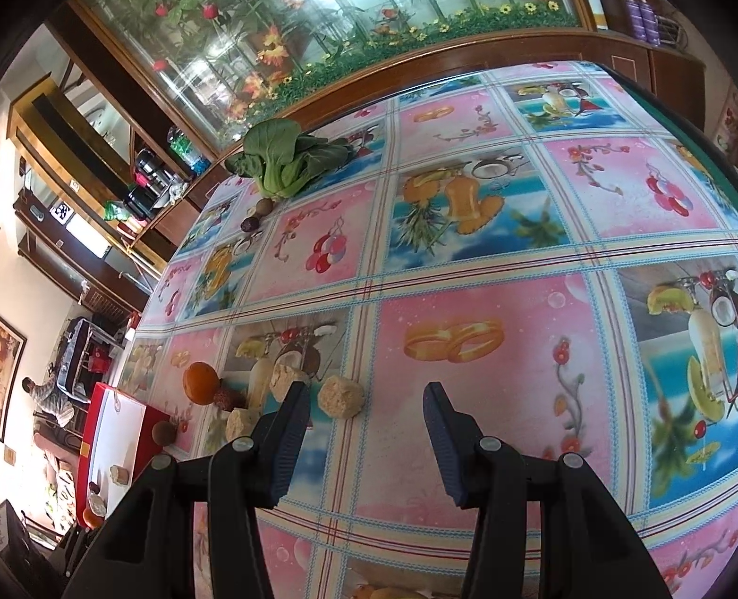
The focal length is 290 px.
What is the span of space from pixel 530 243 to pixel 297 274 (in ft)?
0.56

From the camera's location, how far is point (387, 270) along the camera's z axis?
0.19 metres

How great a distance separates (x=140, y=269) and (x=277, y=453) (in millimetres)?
2283

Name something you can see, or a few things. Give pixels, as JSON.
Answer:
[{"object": "person", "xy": [43, 395]}]

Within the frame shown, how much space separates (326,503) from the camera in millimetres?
120

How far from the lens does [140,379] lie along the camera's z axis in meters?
0.29

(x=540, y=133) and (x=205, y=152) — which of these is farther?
(x=205, y=152)

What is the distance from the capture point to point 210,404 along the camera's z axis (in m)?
0.20

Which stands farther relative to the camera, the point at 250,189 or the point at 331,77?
the point at 331,77

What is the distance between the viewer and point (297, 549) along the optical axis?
10.8 cm

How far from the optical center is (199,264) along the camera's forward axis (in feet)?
1.21

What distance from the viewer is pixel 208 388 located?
184mm

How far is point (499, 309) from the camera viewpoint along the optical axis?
0.14 metres

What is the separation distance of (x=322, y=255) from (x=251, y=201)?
0.25 metres

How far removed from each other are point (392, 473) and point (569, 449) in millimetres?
80

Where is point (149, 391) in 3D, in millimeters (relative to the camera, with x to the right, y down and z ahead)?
(-264, 108, 264)

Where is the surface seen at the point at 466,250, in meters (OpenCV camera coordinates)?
(0.058, -0.030, 0.167)

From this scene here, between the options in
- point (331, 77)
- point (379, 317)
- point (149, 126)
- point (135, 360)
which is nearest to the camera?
point (379, 317)
